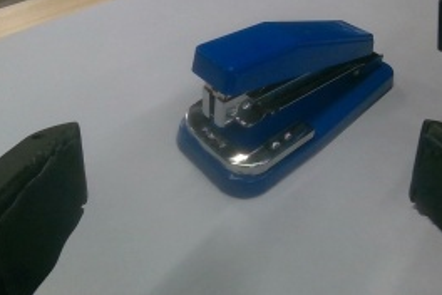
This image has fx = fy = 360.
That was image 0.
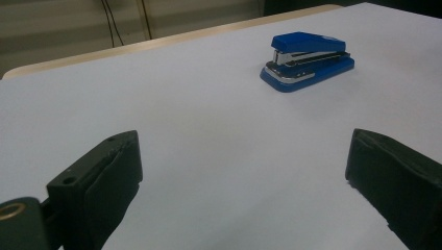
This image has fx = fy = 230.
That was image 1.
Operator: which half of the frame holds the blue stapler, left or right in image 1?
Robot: Right
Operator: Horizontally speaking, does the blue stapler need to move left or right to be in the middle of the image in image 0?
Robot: Left
